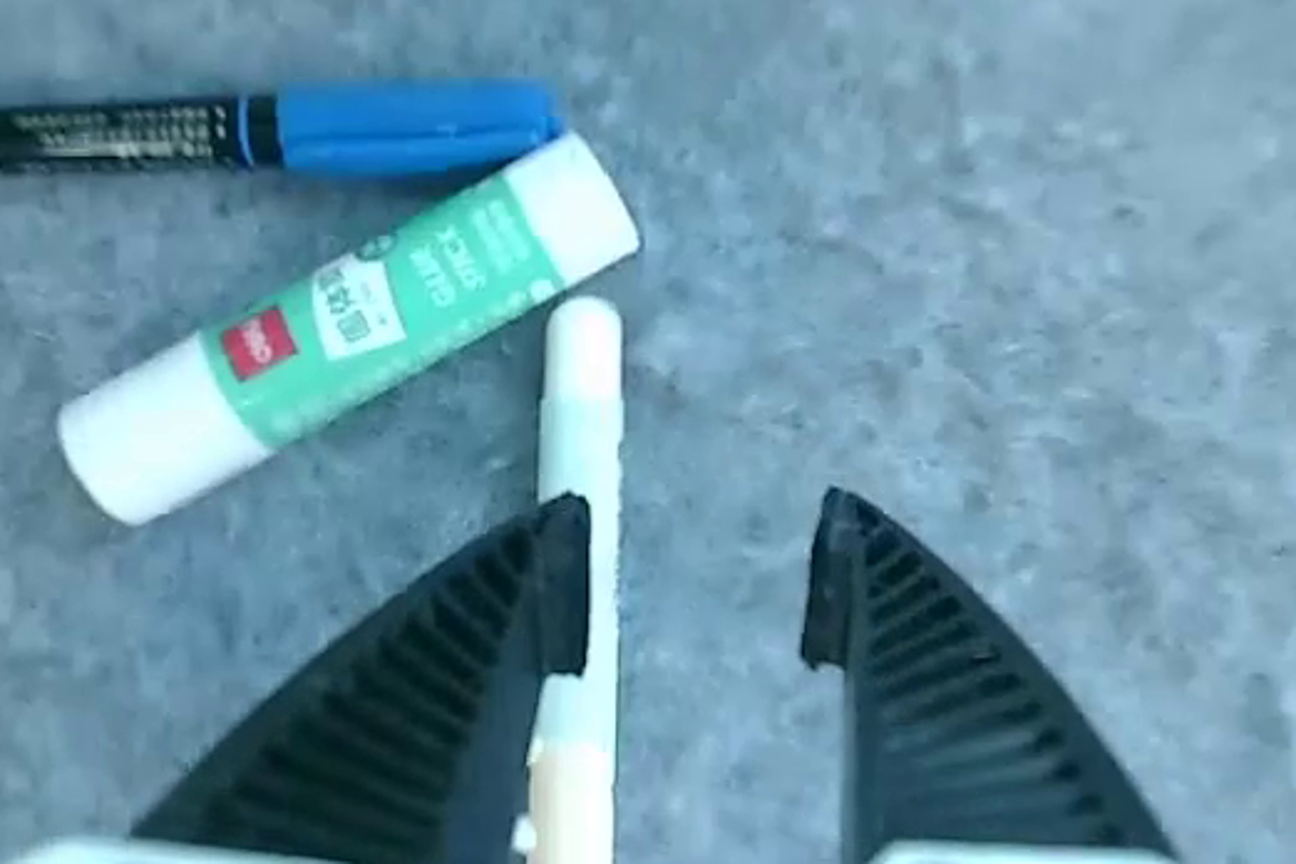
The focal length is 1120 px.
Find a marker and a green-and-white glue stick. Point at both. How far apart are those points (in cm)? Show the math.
Marker: at (361, 130), depth ~ 16.2 cm
Green-and-white glue stick: at (207, 408), depth ~ 15.1 cm
Offset in the image plane ~ 4.3 cm
Depth offset = 16.2 - 15.1 = 1.1 cm
Straight-line distance = sqrt(offset in the image plane**2 + depth offset**2) = sqrt(4.3**2 + 1.1**2) = 4.4 cm
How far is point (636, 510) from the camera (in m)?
0.170
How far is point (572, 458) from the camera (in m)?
0.163
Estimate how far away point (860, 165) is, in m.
0.180
